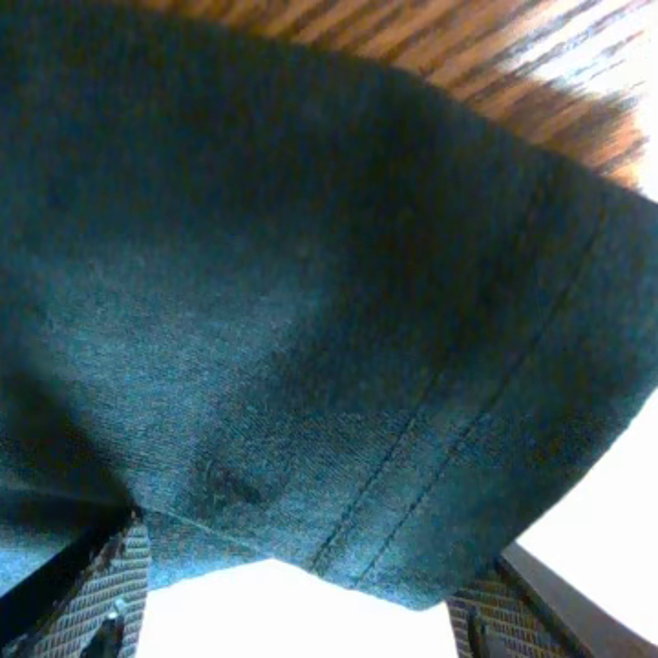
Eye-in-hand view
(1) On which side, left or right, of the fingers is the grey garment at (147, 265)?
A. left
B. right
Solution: A
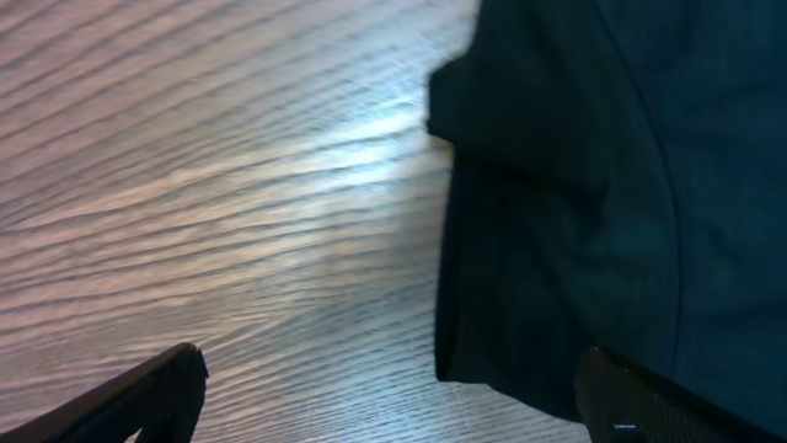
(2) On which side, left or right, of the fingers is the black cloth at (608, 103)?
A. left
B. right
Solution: B
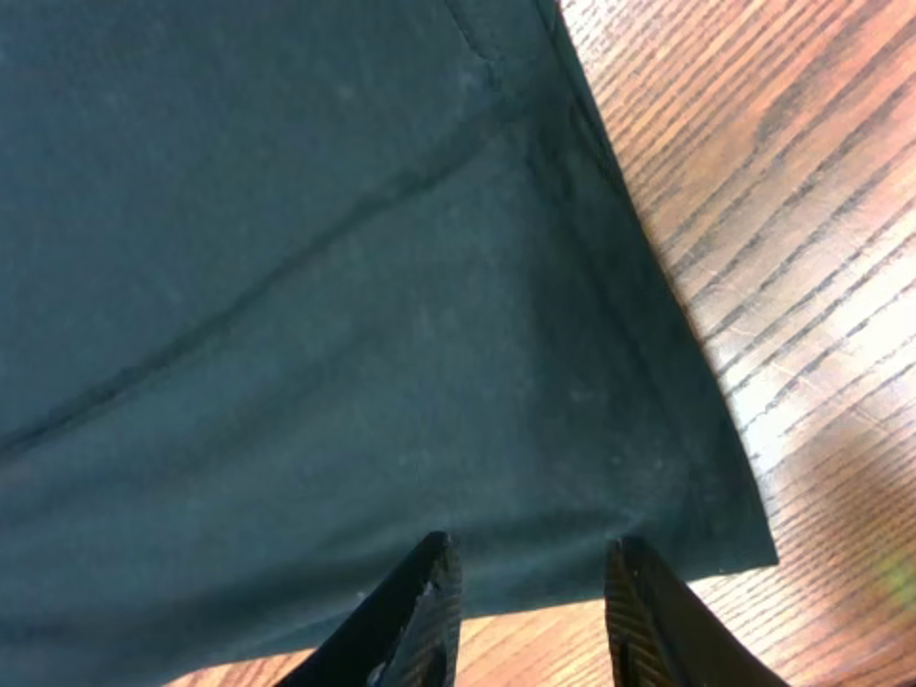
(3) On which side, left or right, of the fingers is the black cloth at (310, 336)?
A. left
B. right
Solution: A
